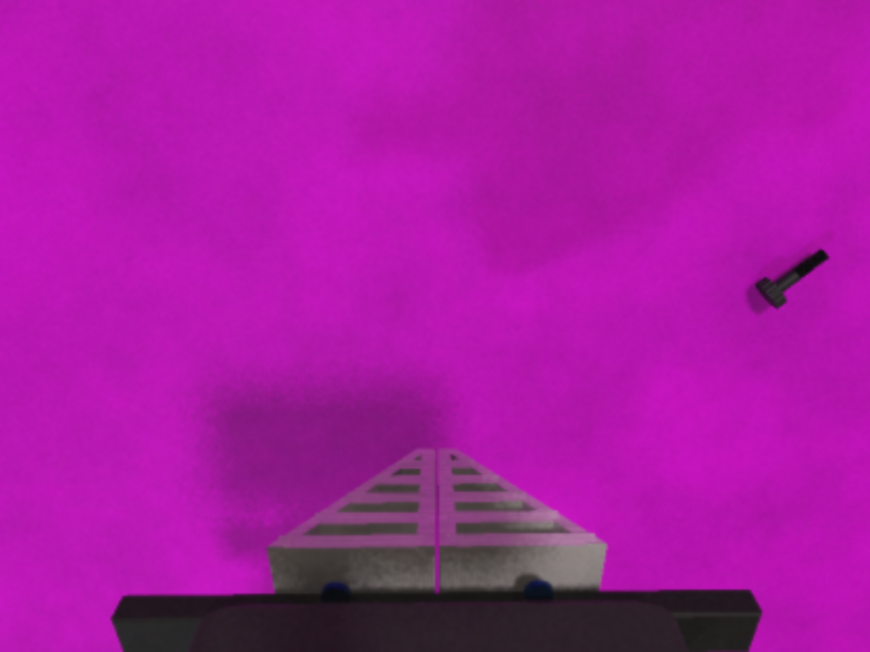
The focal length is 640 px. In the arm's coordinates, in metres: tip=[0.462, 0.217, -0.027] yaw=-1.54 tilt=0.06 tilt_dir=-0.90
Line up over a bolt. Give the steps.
Bolt: pixel (789, 280)
Spot straight below the gripper: (428, 373)
Offset right in the picture ≈ 0.104 m
Offset up in the picture ≈ 0.030 m
Picture right, in the arm's axes = (cos(yaw), sin(yaw)) = (cos(-1.54), sin(-1.54)) = (0.031, -1.000)
Picture up, in the arm's axes = (-sin(yaw), cos(yaw)) = (1.000, 0.031)
Move = offset right × picture right + offset up × picture up = 0.104 × (0.031, -1.000) + 0.030 × (1.000, 0.031) = (0.033, -0.103) m
Goal = tip + move = (0.462, 0.217) + (0.033, -0.103) = (0.495, 0.114) m
Length of the move = √(0.033² + (-0.103)²) = 0.108 m
Lined up already (within 0.02 m)? 0.108 ≥ 0.02, so no
